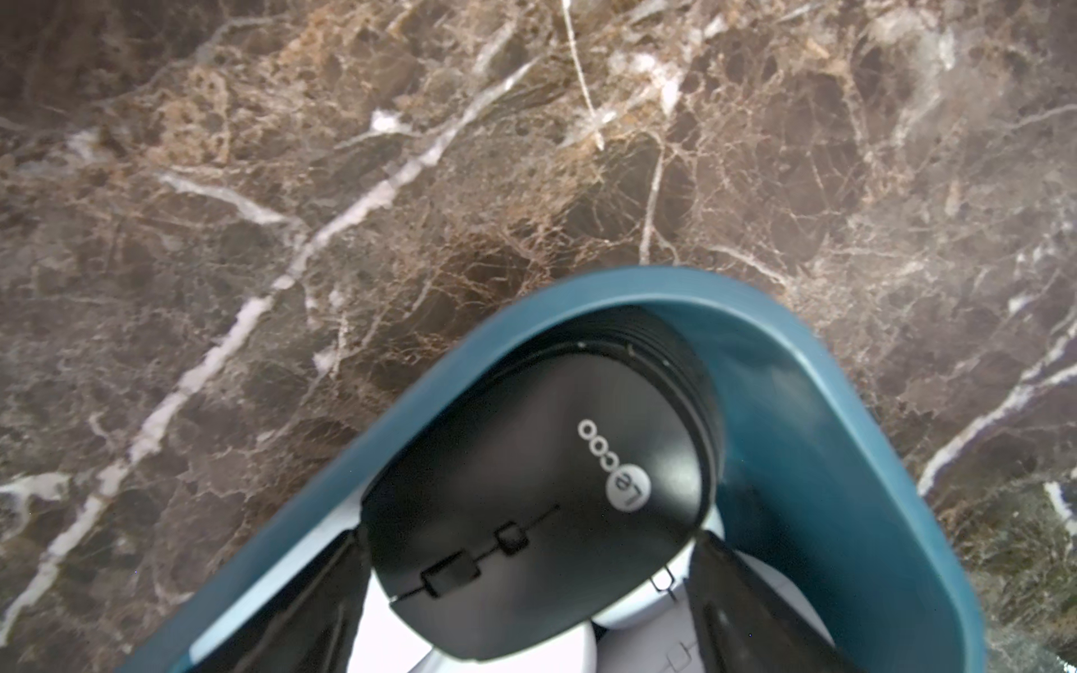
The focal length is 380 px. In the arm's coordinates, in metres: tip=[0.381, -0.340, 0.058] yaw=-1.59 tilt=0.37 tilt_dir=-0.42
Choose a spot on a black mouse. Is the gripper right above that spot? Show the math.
Black mouse: at (524, 465)
Where the gripper would land: (527, 548)
Error right in the picture ≈ -0.003 m
Error up in the picture ≈ 0.027 m
Picture right, in the arm's axes = (cos(yaw), sin(yaw)) = (cos(-1.59), sin(-1.59)) = (-0.019, -1.000)
Picture up, in the arm's axes = (-sin(yaw), cos(yaw)) = (1.000, -0.019)
Move = error right × picture right + error up × picture up = -0.003 × (-0.019, -1.000) + 0.027 × (1.000, -0.019) = (0.027, 0.002) m
New position = tip + move = (0.381, -0.340) + (0.027, 0.002) = (0.408, -0.338) m
Length of the move = √(0.027² + 0.002²) = 0.027 m
Lined up (within 0.02 m)? 0.027 ≥ 0.02, so no
